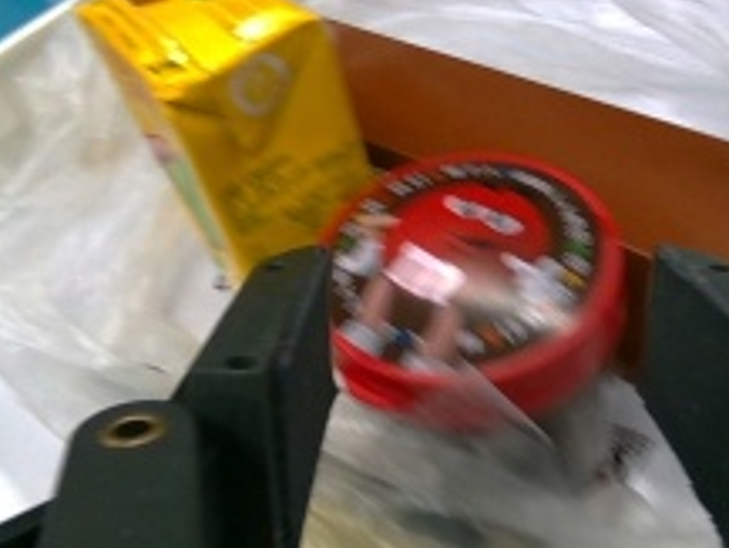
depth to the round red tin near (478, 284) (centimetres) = 14.2
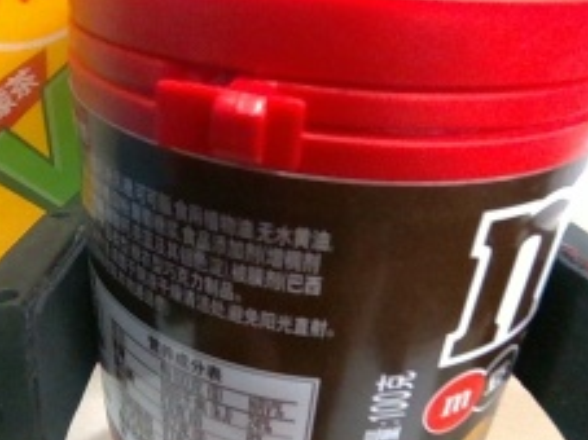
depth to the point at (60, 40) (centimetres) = 8.9
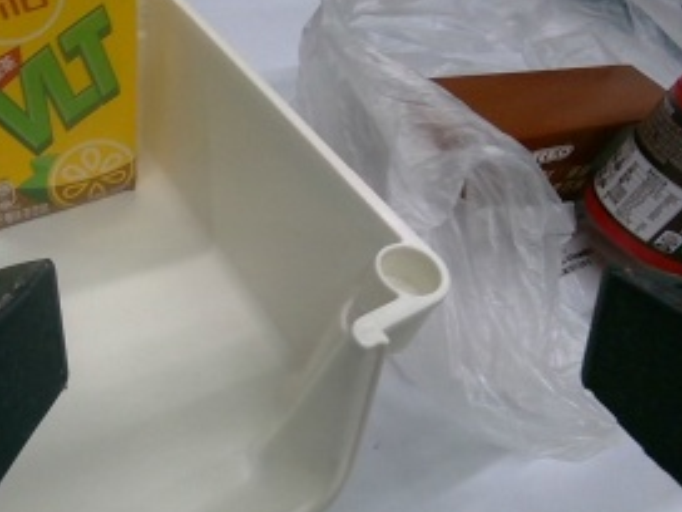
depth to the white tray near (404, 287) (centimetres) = 13.5
